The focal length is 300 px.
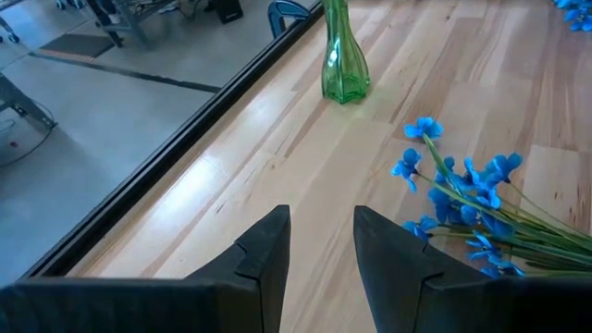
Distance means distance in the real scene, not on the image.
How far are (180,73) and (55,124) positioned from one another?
1154mm

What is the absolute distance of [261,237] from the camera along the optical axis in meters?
0.078

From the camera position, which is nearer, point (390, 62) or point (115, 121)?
point (390, 62)

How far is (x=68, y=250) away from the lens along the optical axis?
12.56 inches

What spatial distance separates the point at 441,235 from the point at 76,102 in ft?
11.092

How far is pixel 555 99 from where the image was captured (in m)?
0.318

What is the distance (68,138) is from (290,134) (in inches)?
105.05

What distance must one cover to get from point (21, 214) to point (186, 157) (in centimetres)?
216.3

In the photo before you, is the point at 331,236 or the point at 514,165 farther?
the point at 331,236

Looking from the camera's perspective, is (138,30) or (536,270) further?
(138,30)

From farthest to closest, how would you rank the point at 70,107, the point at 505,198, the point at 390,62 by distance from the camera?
the point at 70,107
the point at 390,62
the point at 505,198

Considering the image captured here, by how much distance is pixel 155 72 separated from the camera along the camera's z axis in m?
2.767

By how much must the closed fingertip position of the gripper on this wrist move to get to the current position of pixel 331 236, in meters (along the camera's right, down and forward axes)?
(0.021, 0.042, 0.165)

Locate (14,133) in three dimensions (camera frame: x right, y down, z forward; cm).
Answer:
(-248.1, -31.3, 259.6)

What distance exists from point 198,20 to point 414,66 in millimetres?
3641

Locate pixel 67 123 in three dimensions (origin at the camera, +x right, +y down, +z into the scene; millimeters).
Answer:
(-1947, -389, 2511)

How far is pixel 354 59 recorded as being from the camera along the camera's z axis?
0.368 metres

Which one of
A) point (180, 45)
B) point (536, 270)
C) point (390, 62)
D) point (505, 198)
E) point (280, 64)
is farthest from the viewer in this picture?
point (180, 45)

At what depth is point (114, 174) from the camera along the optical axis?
6.226 feet

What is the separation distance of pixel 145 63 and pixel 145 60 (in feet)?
0.186

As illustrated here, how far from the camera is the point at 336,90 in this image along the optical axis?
394 millimetres

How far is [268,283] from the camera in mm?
63

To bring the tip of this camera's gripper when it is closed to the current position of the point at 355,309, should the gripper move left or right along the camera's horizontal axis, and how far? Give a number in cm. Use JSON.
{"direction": "right", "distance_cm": 3.4}

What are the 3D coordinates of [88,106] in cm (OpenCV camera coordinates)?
(-184.9, -55.3, 261.9)

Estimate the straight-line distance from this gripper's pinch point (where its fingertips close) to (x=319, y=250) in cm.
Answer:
16.8

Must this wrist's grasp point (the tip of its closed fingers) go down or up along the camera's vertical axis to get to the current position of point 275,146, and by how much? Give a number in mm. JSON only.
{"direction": "up", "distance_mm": 47}

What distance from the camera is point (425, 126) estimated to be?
0.309m
